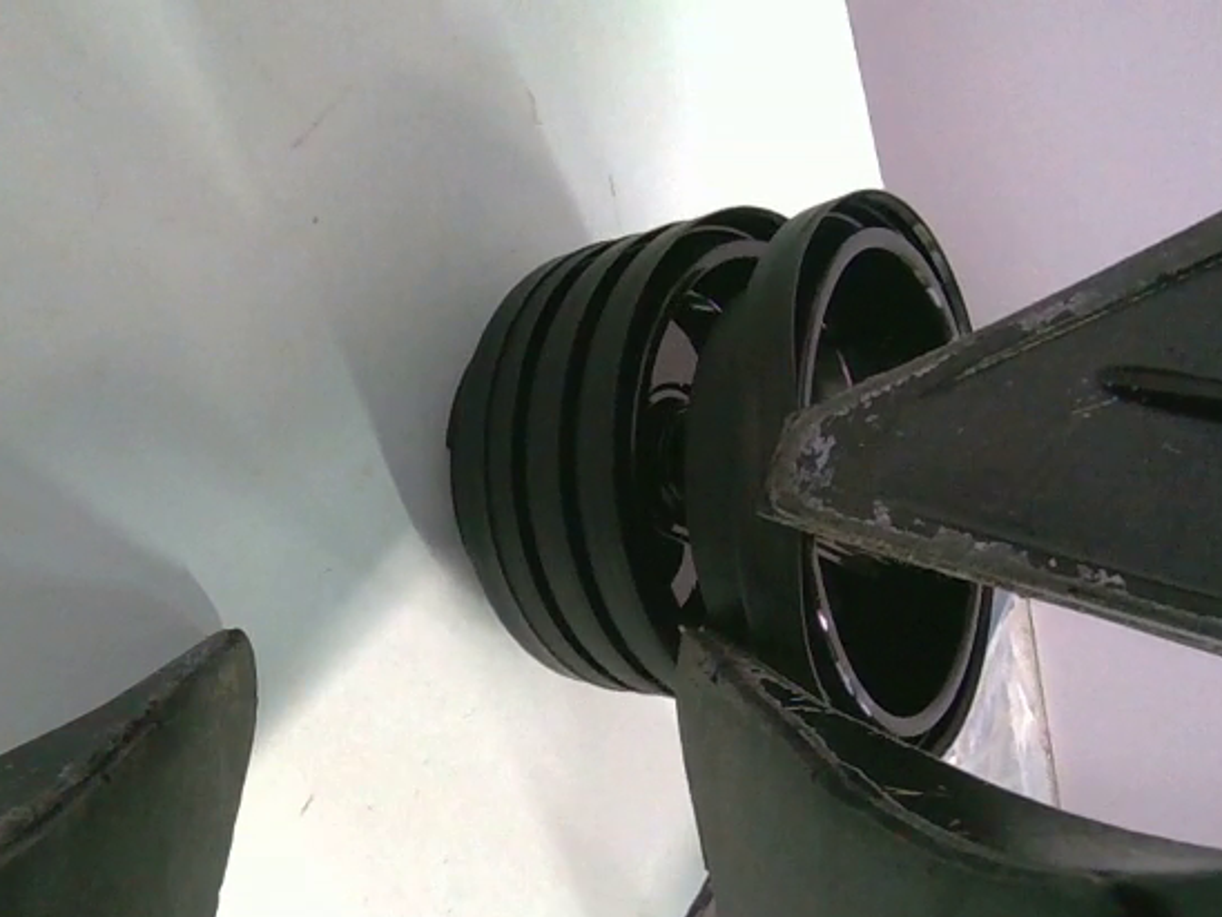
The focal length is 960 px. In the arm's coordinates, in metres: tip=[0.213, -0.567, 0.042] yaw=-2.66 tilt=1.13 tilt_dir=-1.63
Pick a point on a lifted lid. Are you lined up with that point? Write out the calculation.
Lifted lid: at (750, 447)
Where the gripper would land if it went straight down: (345, 641)
Gap right in the image: about 0.007 m
Gap up in the image: about 0.029 m
Image right, in the arm's axes = (cos(yaw), sin(yaw)) = (cos(-2.66), sin(-2.66)) = (-0.886, -0.463)
Image up, in the arm's axes = (-sin(yaw), cos(yaw)) = (0.463, -0.886)
Move = gap right * image right + gap up * image up = 0.007 * (-0.886, -0.463) + 0.029 * (0.463, -0.886) = (0.007, -0.029) m
New position = tip + move = (0.213, -0.567) + (0.007, -0.029) = (0.220, -0.596) m
Distance to move = sqrt(0.007^2 + (-0.029)^2) = 0.030 m
Lined up (within 0.02 m)? 0.030 >= 0.02, so no
